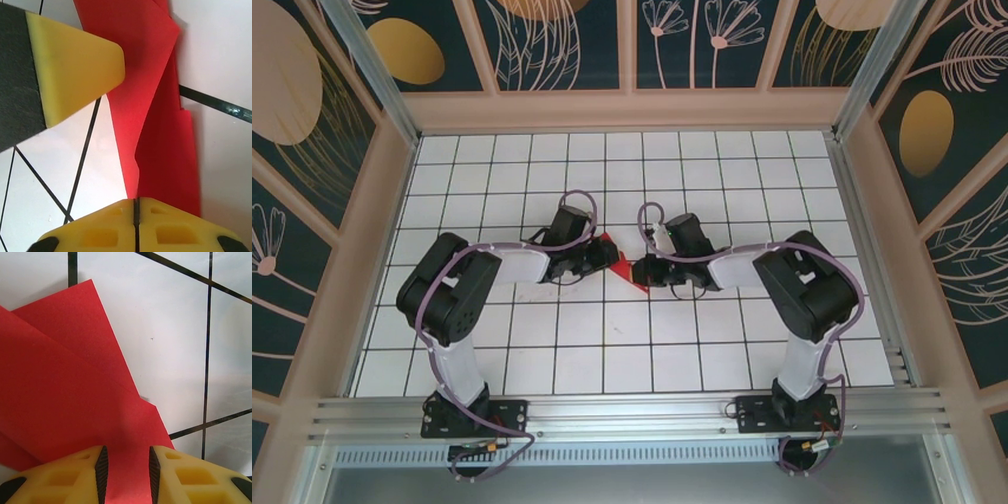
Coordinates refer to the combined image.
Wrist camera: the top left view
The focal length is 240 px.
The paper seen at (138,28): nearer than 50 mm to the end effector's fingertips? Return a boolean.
False

